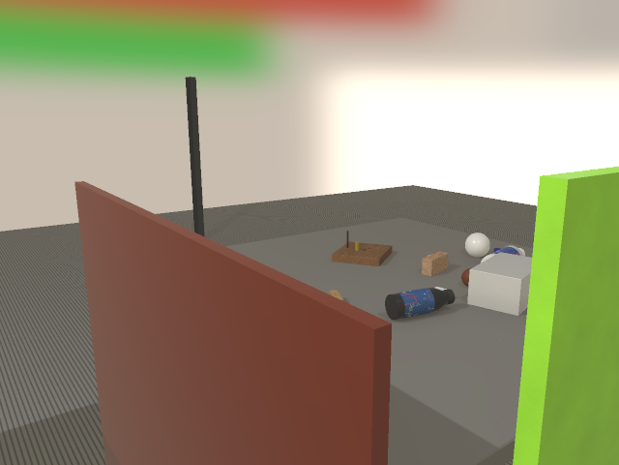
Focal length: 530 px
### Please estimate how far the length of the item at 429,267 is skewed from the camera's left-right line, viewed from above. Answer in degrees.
48

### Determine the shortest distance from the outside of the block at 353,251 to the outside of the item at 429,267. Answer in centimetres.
11.9

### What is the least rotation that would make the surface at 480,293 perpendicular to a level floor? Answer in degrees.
0

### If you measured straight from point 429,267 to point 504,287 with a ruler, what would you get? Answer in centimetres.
25.5

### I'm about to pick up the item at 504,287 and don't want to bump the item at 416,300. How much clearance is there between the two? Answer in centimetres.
4.6

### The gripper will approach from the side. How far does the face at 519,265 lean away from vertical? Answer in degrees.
90

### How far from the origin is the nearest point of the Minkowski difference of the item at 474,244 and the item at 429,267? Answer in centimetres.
12.0

